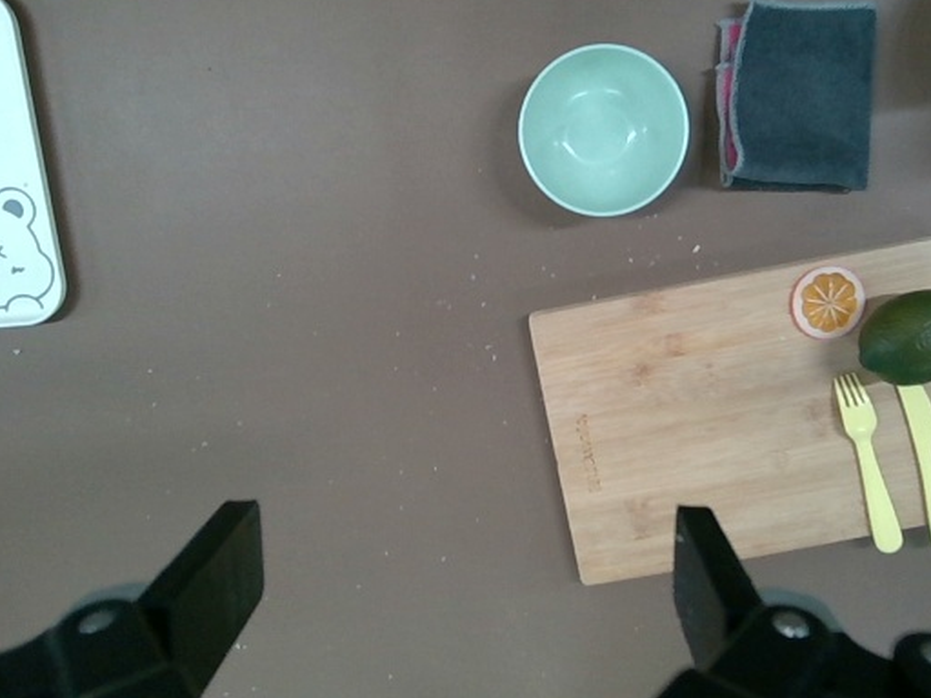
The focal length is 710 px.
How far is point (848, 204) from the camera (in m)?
0.551
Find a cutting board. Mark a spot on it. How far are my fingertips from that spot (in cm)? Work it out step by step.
Where the fingertips would meet: pixel (475, 522), depth ≈ 16.4 cm
Cutting board: pixel (717, 409), depth ≈ 56.3 cm
Forward = object depth - fingertip depth = 56.3 - 16.4 = 39.9 cm
Right of the fingertips ≈ 16.8 cm
Down from the fingertips ≈ 5.5 cm
Straight-line distance = √(forward² + right² + down²) = √(39.9² + 16.8² + 5.5²) = 43.6 cm
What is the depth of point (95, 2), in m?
0.540
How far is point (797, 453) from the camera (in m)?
0.567
